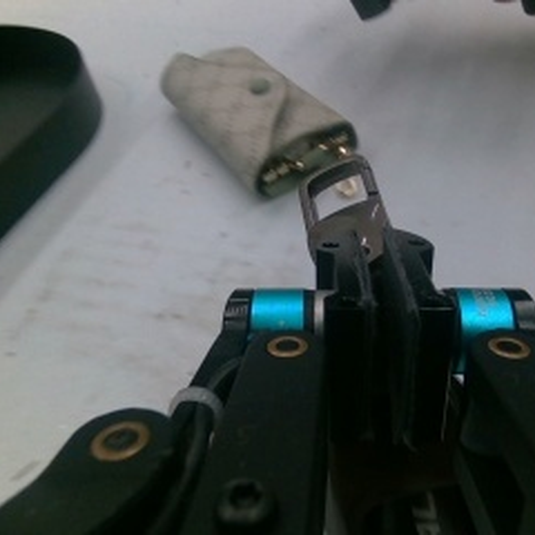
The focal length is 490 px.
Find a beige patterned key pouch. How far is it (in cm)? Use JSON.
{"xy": [277, 134], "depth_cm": 22.6}
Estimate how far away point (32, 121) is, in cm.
28.6
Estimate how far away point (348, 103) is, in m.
0.29
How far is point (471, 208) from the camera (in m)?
0.23
